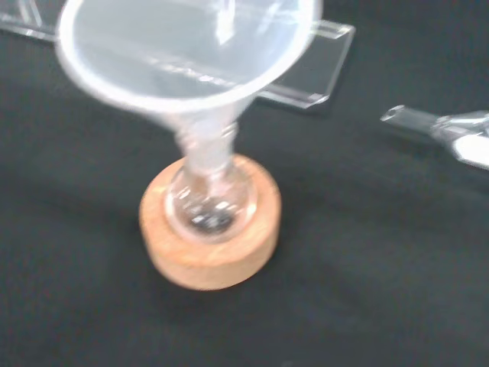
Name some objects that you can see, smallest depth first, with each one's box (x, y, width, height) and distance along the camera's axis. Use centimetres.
round wooden stand: [140, 155, 141, 136], 24.4 cm
clear glass flask: [381, 106, 108, 65], 32.2 cm
clear acrylic stand: [0, 0, 355, 109], 36.9 cm

